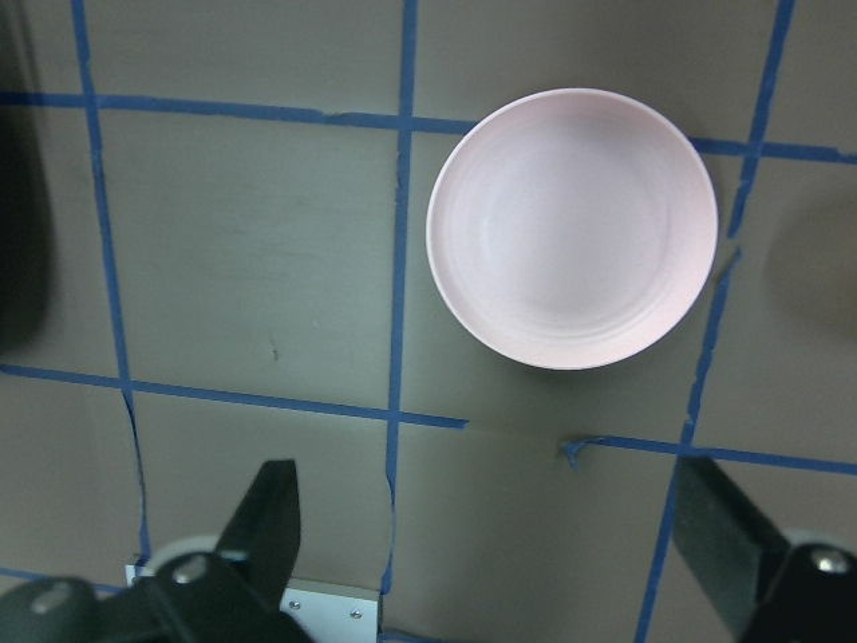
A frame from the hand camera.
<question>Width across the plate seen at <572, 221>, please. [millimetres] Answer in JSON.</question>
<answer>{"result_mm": 195}</answer>
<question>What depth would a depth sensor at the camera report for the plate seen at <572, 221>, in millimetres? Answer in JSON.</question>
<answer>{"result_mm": 450}</answer>
